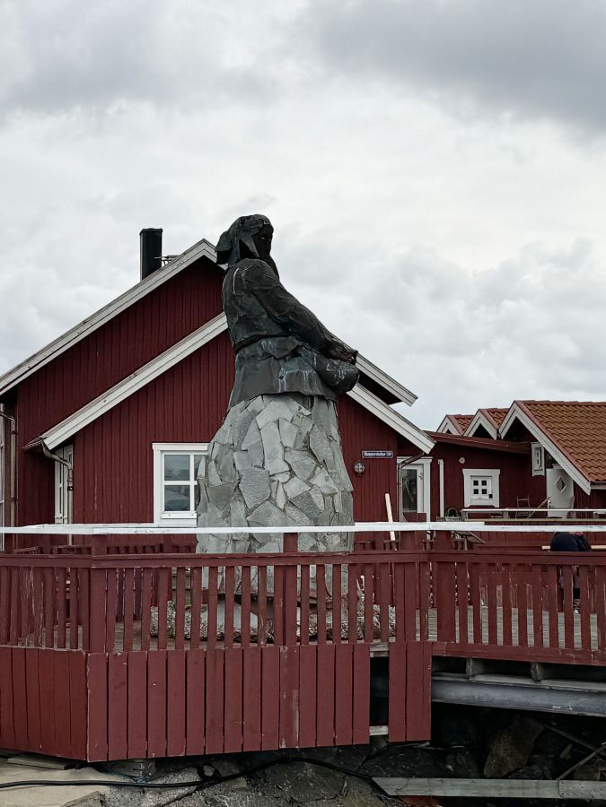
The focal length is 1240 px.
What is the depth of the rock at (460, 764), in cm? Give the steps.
Edges: (444, 767), (480, 767)
True span ≈ 34.1 cm
Span in the image = 480 - 444 = 36 px
Depth = focal length · true span / span in the image = 1240 · 34.1 / 36 = 1174.6 cm
